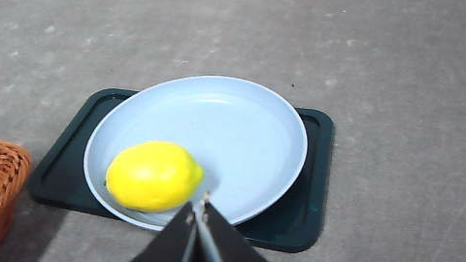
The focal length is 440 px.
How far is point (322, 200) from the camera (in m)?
0.359
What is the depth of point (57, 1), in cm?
73.2
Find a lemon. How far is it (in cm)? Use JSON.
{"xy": [152, 177], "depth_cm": 33.6}
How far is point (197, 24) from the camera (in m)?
0.617
